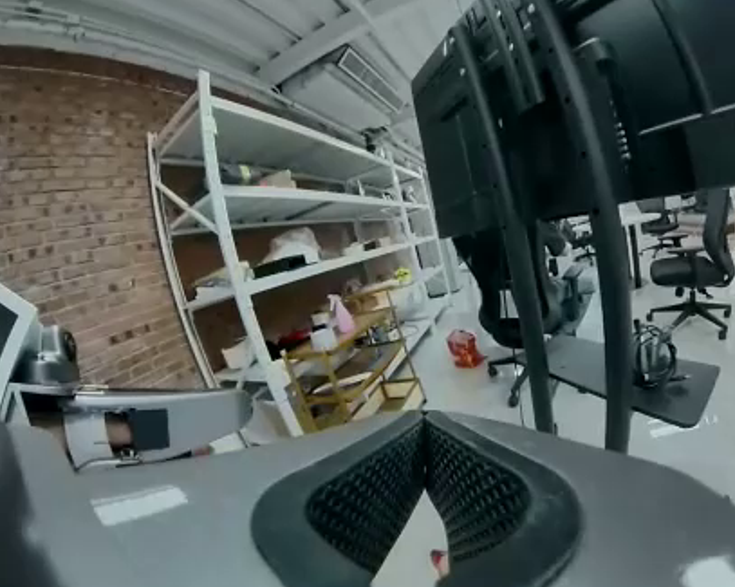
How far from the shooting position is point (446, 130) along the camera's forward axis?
2.506 feet

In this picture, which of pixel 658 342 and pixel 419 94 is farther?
pixel 419 94

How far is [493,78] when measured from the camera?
454 millimetres

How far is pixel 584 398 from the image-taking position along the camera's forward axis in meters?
1.104

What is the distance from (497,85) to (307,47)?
6.882 feet

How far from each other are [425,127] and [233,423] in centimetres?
103.8

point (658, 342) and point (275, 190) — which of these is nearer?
point (658, 342)

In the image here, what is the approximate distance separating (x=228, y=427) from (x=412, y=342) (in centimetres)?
231.1

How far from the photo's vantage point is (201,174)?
1544 millimetres

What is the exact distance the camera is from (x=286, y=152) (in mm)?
1782

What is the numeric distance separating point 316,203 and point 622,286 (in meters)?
1.648

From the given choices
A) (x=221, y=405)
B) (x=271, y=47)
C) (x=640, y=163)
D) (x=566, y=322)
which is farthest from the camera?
(x=271, y=47)

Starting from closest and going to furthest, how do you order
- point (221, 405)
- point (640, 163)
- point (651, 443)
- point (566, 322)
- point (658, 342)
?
point (221, 405) → point (640, 163) → point (658, 342) → point (651, 443) → point (566, 322)

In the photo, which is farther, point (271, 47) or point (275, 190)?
point (271, 47)

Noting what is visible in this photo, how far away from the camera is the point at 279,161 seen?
1.917 meters

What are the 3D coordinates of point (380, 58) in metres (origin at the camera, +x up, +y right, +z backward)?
(2.212, 0.016, -2.097)

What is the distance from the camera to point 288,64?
1857 millimetres

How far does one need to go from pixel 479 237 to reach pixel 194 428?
4.423 ft

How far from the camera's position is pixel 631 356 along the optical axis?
1.054 ft

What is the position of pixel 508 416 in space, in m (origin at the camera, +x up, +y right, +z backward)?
(-0.667, 0.712, -1.261)

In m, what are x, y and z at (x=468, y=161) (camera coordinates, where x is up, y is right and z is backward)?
(0.383, 0.281, -0.698)

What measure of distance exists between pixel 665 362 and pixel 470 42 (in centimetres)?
81.1

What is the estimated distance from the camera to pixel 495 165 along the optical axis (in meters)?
0.484
